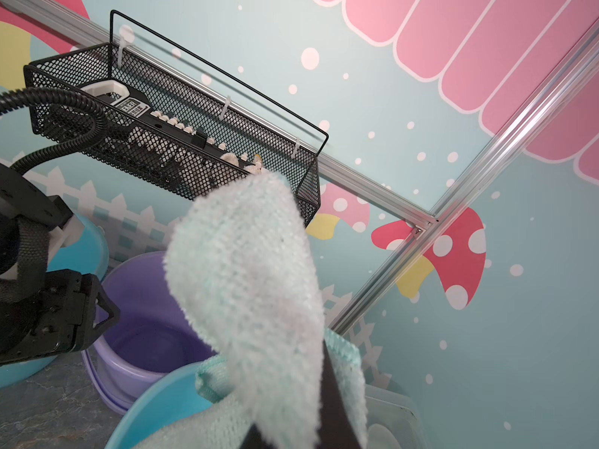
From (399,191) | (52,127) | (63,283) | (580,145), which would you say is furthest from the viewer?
(399,191)

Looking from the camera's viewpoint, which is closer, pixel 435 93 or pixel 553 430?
pixel 553 430

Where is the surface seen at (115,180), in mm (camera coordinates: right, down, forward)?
(-406, -90, 551)

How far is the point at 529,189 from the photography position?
457mm

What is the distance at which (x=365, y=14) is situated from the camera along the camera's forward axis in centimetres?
41.3

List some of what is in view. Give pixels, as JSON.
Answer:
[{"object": "black wire basket", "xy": [254, 128]}]

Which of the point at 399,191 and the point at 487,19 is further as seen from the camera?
the point at 399,191

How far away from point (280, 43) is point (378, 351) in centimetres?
66.4

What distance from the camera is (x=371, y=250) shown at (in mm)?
667

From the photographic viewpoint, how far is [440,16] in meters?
0.417

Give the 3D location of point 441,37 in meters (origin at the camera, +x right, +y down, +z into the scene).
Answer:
(0.247, -0.303, 0.432)

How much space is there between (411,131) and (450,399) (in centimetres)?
47.3

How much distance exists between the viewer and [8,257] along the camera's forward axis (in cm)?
17.1

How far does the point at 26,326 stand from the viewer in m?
0.210

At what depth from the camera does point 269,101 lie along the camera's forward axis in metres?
0.437

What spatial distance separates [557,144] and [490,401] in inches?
16.49

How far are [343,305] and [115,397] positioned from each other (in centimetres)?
57.1

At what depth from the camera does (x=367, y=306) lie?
724mm
